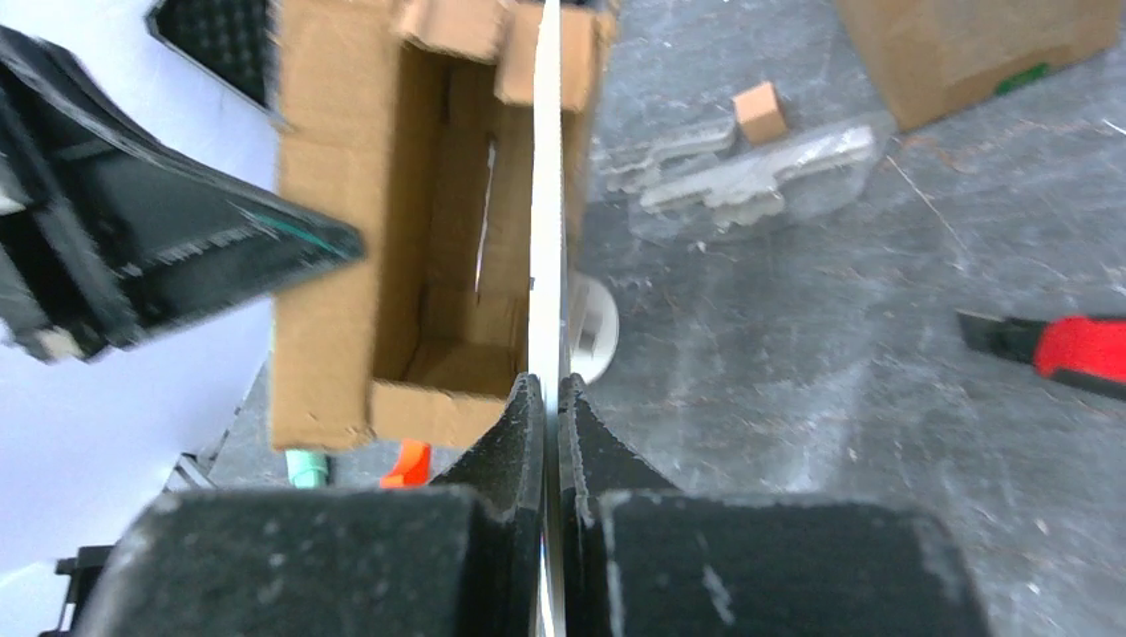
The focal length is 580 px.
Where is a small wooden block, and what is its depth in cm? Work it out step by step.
Position in the image: (760, 118)
Opposite edges: (750, 89), (768, 141)
Size in pixels = sqrt((768 - 750)^2 + (141 - 89)^2) = 55 px
True size: about 3.4 cm
Depth = focal length * true size / size in pixels = 580 * 3.4 / 55 = 35.9 cm
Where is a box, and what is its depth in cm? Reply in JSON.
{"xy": [951, 52], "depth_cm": 27.4}
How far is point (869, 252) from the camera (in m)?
0.310
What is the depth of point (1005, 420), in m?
0.247
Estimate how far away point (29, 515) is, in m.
0.609
